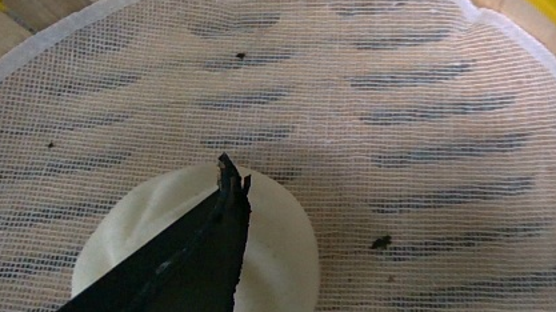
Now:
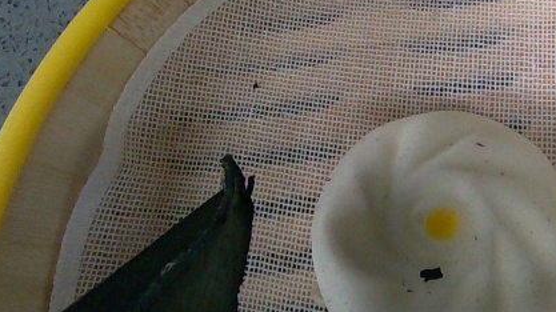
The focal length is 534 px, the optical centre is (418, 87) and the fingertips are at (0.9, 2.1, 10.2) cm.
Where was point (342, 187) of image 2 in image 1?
[106, 237]
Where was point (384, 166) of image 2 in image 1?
[135, 218]
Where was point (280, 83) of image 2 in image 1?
[76, 142]
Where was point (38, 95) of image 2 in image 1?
out of view
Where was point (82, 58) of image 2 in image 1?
out of view
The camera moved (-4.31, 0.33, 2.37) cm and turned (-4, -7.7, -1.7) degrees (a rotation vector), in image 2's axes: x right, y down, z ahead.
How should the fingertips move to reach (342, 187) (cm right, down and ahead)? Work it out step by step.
In image 1: (106, 237)
Lens distortion: small
With the camera's turn undone = (106, 237) rotated by (4, 7.7, 1.7) degrees = (196, 182)
Disparity in x = 196 - 342 = -146 px
Pixels from centre = 196 - 418 = -222 px
Depth = (focal length · move right - pixels from centre · move ahead) / disparity = (534 · (-4.31) - (-222) · 2.37) / (-146) = (-2301.54 - (-526.14)) / (-146) = -1775.4 / (-146) = 12.2 cm
Right of the camera = (x - centre x) · depth / focal length = (342 - 418) · 12.2 / 534 = -1.7 cm
Down from the camera = (y - centre y) · depth / focal length = (187 - 87) · 12.2 / 534 = 2.3 cm
Offset = (right, down, depth) - fingertips = (-1.7, 2.3, 12.2) - (0.9, 2.1, 10.2) = (-2.6, 0.2, 2.0) cm
Between the fingers? no
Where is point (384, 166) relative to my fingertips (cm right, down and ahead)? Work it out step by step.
In image 1: (135, 218)
Lens distortion: small
With the camera's turn undone = (135, 218) rotated by (4, 7.7, 1.7) degrees = (221, 166)
Disparity in x = 221 - 384 = -163 px
Pixels from centre = 221 - 418 = -197 px
Depth = (focal length · move right - pixels from centre · move ahead) / disparity = (534 · (-4.31) - (-197) · 2.37) / (-163) = (-2301.54 - (-466.89)) / (-163) = -1834.65 / (-163) = 11.3 cm
Right of the camera = (x - centre x) · depth / focal length = (384 - 418) · 11.3 / 534 = -0.7 cm
Down from the camera = (y - centre y) · depth / focal length = (166 - 87) · 11.3 / 534 = 1.7 cm
Offset = (right, down, depth) - fingertips = (-0.7, 1.7, 11.3) - (0.9, 2.1, 10.2) = (-1.6, -0.4, 1.1) cm
Between the fingers? maybe
